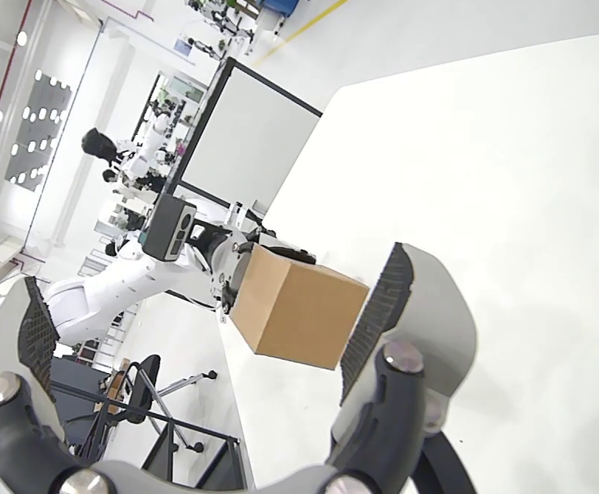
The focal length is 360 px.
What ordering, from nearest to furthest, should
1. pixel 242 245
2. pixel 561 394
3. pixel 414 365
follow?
pixel 414 365 → pixel 561 394 → pixel 242 245

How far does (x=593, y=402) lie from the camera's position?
0.749 ft

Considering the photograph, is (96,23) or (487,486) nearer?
(487,486)

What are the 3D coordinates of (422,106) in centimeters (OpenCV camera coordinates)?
(16.2, -19.0, 51.1)

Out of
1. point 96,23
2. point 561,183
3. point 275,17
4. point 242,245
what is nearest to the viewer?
point 561,183

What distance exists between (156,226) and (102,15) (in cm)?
628.6

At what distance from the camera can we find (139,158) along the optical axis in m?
1.897

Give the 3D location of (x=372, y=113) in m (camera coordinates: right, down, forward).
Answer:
(0.118, -0.224, 0.626)

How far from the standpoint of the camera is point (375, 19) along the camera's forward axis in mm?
2366

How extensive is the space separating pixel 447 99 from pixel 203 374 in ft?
7.769

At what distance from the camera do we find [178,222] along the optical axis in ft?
1.164

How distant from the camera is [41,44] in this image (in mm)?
4591

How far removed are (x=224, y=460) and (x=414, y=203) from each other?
180.0 centimetres

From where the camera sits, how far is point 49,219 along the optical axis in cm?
494.6

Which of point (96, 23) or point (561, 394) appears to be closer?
point (561, 394)

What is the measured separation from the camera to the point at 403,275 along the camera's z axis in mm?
93

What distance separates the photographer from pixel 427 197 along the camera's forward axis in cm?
43.1

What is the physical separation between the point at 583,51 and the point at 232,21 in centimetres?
523.9

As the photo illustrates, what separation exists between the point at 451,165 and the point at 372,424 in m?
0.402

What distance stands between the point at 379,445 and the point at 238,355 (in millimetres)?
626

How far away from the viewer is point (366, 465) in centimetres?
6.4

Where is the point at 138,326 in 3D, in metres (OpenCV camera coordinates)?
(-2.428, 1.199, 4.966)

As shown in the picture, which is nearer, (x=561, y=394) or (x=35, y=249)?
(x=561, y=394)
